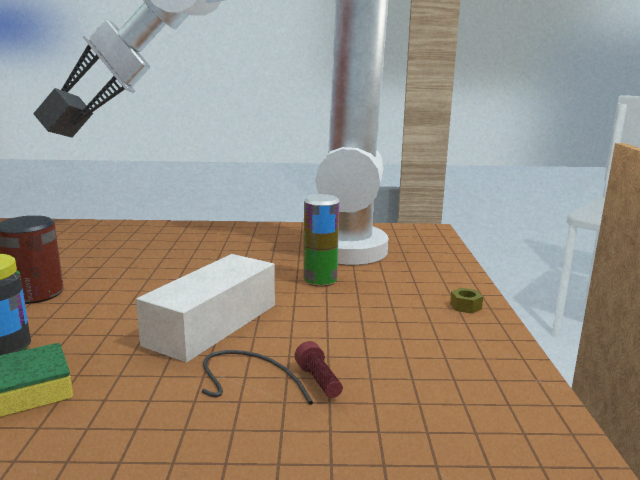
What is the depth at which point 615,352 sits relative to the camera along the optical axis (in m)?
1.146

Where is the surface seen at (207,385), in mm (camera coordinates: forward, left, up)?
(618, 121, -157)

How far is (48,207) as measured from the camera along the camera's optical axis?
370.2 cm

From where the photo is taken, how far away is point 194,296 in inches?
26.84

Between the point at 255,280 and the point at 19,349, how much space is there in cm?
28.8

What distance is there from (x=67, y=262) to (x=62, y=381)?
1.394 feet

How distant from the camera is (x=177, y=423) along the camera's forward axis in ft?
1.820

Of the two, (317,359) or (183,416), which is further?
(317,359)

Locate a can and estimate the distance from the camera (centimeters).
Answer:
(34, 255), 78.4 centimeters

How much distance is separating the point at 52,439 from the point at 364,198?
0.570 metres

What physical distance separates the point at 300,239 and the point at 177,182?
3.529 metres

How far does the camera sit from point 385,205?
8.921 feet

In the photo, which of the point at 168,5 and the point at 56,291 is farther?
the point at 168,5

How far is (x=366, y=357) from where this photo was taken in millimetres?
678

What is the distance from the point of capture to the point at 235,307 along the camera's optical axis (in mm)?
726

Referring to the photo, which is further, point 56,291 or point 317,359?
point 56,291

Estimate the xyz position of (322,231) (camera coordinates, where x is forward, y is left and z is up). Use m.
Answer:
(0.844, -0.004, 0.013)

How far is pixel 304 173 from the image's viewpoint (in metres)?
4.806
